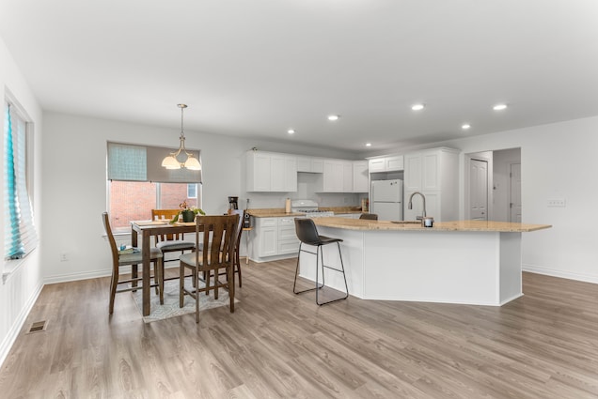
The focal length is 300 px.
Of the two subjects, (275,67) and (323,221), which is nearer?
(275,67)

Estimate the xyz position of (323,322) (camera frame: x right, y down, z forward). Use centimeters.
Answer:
(24, 119, 294)

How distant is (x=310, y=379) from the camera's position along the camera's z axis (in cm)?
203

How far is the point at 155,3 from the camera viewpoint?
6.18 feet

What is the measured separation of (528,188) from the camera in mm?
5082

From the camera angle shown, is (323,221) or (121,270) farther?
(121,270)

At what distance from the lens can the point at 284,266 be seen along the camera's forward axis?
17.6ft

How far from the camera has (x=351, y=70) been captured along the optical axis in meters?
2.88

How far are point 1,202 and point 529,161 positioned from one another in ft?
22.0

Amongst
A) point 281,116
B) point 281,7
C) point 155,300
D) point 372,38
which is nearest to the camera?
point 281,7

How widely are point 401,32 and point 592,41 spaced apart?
147 cm

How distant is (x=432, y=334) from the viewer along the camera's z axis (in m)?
2.66

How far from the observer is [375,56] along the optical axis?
259cm

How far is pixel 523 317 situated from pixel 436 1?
2994 millimetres

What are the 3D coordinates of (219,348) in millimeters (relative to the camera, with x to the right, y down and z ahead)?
(-637, 1198, 2443)

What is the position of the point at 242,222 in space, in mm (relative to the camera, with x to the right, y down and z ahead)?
(-728, 289, 3898)

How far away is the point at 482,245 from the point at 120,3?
388cm

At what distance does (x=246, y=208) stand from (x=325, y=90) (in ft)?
10.8

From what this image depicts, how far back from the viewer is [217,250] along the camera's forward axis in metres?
3.10

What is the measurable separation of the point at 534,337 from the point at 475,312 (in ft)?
1.97

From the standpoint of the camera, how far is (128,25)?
6.97ft

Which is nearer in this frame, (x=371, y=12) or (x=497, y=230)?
(x=371, y=12)

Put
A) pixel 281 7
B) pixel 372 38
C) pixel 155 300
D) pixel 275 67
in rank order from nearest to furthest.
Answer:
pixel 281 7 < pixel 372 38 < pixel 275 67 < pixel 155 300
